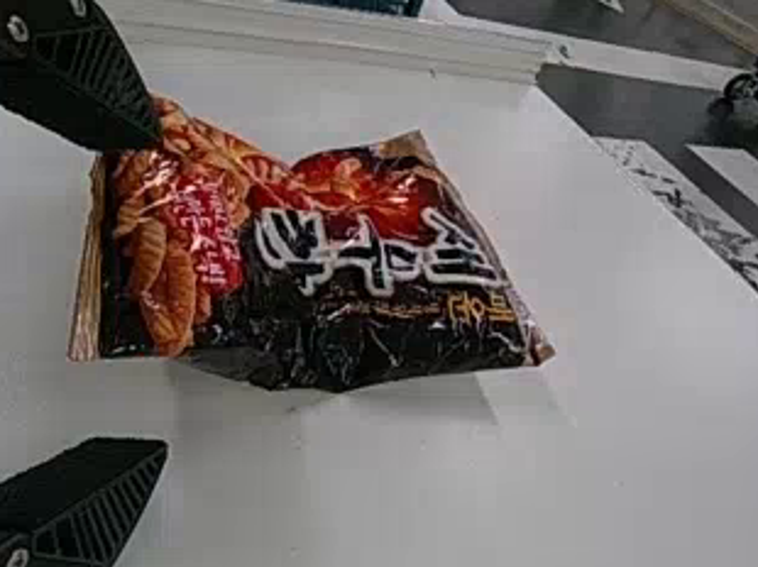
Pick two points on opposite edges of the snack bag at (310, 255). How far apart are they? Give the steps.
True size ~ 18.0 cm
Edges: (89, 226), (508, 282)
Size in pixels = sqrt((508 - 89)**2 + (282 - 226)**2) = 423 px
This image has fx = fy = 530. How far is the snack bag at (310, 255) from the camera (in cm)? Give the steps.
Distance = focal length * true size / size in pixels = 530 * 18.0 / 423 = 22.6 cm
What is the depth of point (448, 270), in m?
0.24
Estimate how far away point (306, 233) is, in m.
0.24
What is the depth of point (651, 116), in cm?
306.4
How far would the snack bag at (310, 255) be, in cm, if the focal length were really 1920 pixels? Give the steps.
Distance = focal length * true size / size in pixels = 1920 * 18.0 / 423 = 81.7 cm
